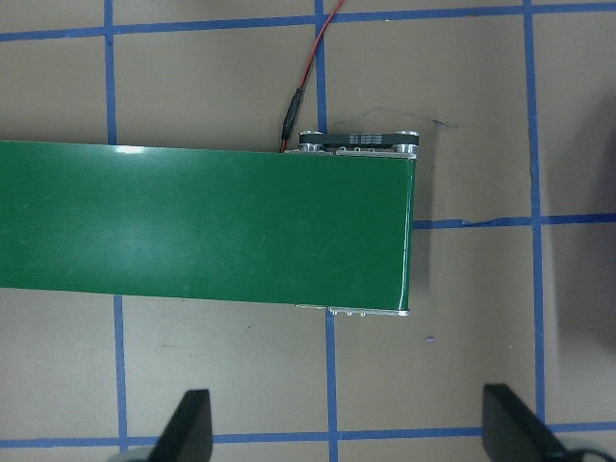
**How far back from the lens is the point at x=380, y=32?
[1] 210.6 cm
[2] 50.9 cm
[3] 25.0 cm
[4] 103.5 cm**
2

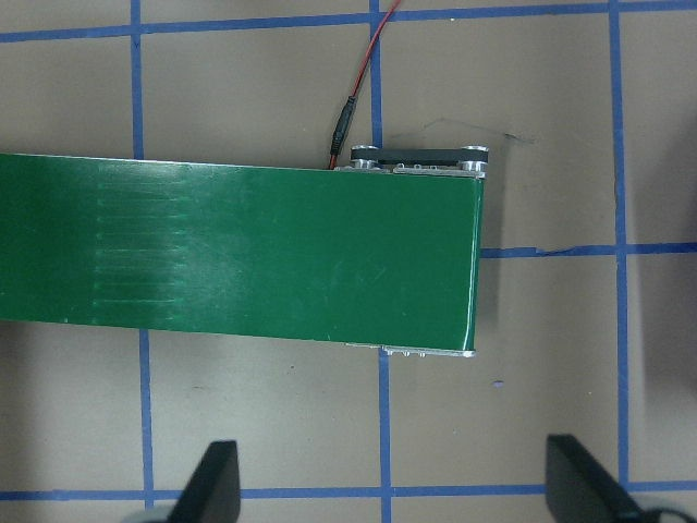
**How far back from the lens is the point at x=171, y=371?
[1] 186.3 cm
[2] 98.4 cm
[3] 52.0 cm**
3

